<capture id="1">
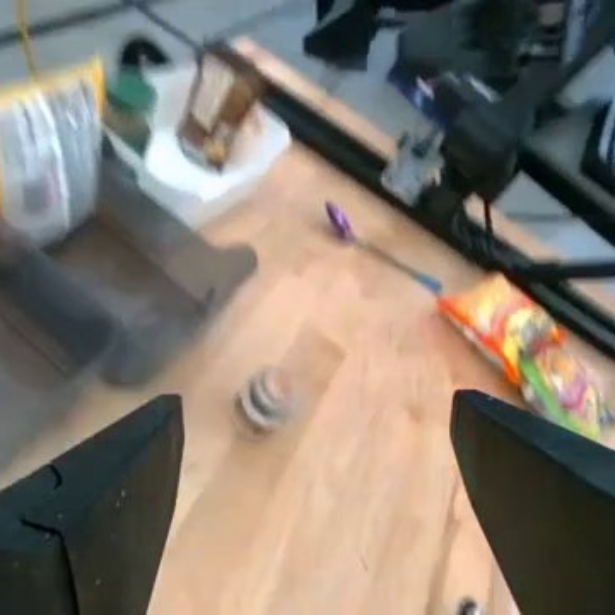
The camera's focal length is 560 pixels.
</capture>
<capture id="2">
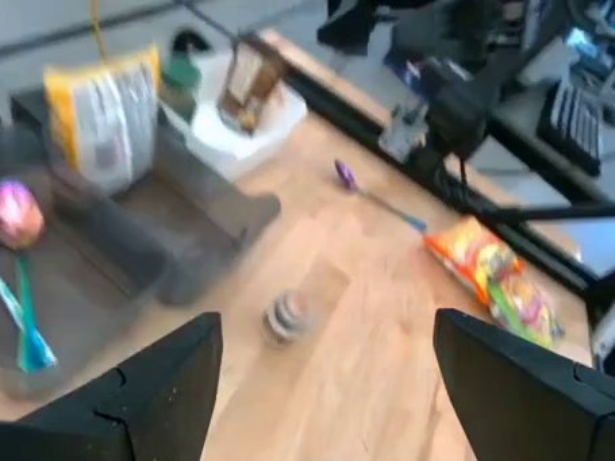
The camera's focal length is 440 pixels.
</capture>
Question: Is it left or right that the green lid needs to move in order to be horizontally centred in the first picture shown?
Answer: Right.

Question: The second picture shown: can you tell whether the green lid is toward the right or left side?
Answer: Left.

